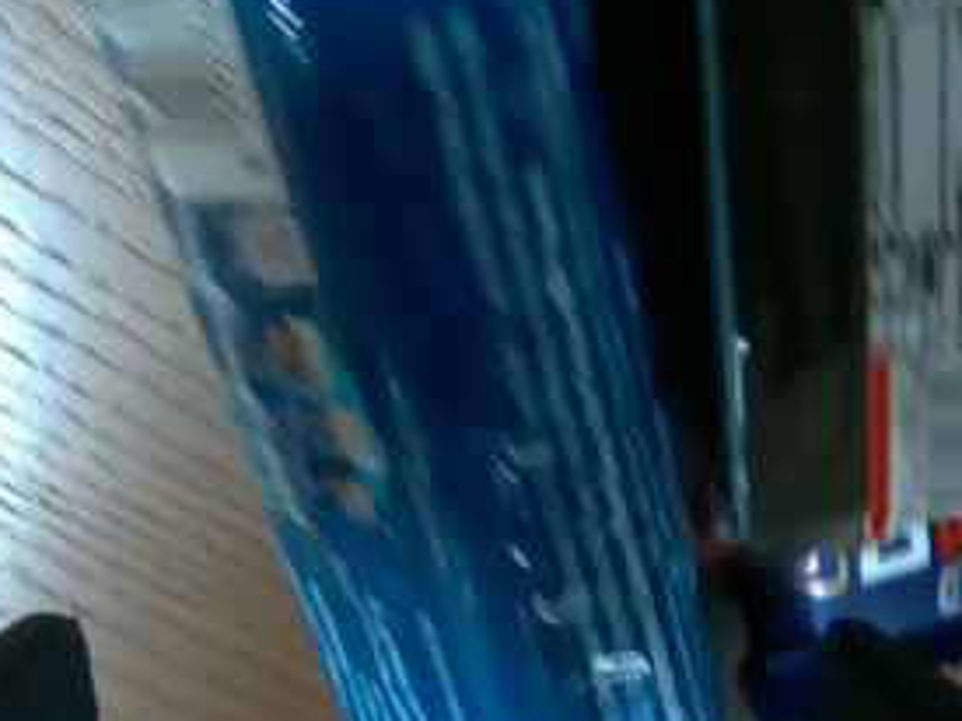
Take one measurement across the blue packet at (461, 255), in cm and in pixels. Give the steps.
True size ≈ 3.7 cm
Opposite edges: (201, 313), (618, 221)
Apparent size = √((618 − 201)² + (313 − 221)²) = 427 px
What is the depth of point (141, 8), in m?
0.087
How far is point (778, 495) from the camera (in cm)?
12.0
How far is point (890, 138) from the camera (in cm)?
10.3
